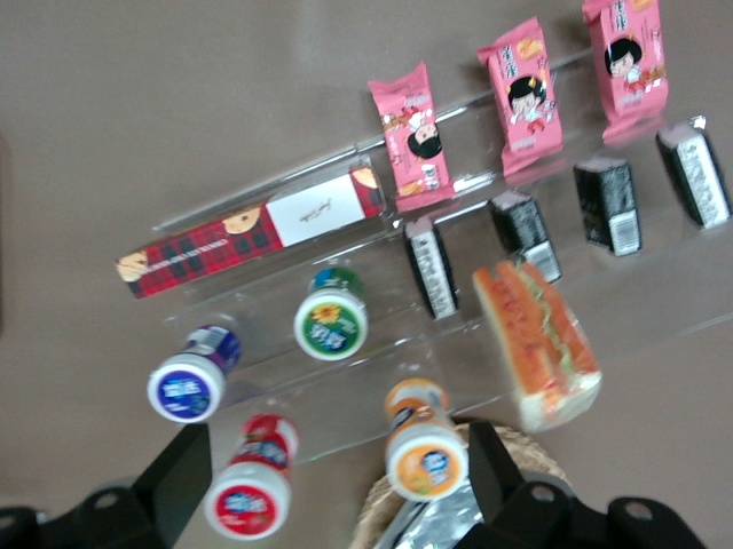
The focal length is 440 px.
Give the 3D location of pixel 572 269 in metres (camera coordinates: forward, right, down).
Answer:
(0.489, 0.223, -0.006)

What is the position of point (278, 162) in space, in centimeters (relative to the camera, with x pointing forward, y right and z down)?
(46.6, -9.8, -11.9)

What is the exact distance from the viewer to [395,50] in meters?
0.437

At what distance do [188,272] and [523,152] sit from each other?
32.1 centimetres

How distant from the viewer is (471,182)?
47.2 cm

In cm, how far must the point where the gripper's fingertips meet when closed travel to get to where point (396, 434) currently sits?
16.8

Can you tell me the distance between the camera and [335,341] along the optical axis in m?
0.339

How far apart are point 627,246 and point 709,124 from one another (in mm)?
230

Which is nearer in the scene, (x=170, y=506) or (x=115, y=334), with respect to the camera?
(x=170, y=506)

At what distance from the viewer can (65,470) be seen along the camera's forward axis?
57.1 cm

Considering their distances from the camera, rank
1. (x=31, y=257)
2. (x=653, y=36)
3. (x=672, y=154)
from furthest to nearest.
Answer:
(x=31, y=257), (x=653, y=36), (x=672, y=154)

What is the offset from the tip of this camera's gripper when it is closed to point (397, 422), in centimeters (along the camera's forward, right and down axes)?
(16.9, 2.9, 5.5)

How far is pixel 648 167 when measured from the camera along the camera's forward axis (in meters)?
0.464

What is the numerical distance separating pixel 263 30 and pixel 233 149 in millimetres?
120

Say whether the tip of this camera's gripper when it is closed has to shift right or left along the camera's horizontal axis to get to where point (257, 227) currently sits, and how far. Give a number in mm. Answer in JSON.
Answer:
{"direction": "left", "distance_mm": 87}

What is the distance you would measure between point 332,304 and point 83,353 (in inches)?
14.97

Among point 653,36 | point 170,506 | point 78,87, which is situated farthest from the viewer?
point 78,87

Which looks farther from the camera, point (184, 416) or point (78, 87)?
point (78, 87)

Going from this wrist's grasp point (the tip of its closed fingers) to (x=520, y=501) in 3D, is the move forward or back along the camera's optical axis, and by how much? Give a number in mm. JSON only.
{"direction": "back", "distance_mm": 61}

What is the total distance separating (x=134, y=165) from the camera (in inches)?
18.34

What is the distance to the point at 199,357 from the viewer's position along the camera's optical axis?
0.361m

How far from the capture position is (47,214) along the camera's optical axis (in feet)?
1.572

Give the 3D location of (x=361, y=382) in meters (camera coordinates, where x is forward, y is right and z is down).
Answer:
(0.503, -0.012, 0.123)

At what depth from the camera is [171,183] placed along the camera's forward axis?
471 mm

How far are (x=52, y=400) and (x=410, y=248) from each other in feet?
1.649

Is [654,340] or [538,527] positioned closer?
[538,527]

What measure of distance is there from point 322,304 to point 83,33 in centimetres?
37.3
